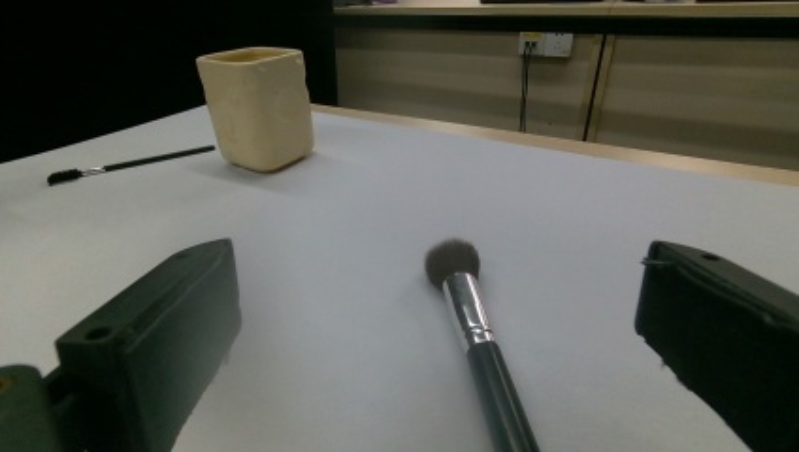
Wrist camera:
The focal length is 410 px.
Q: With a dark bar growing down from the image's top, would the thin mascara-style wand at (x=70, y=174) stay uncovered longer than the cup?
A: yes
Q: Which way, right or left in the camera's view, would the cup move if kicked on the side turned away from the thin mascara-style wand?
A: left
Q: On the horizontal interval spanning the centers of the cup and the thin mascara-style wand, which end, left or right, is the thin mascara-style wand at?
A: left
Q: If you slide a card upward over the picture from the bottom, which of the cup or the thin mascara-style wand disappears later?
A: the cup
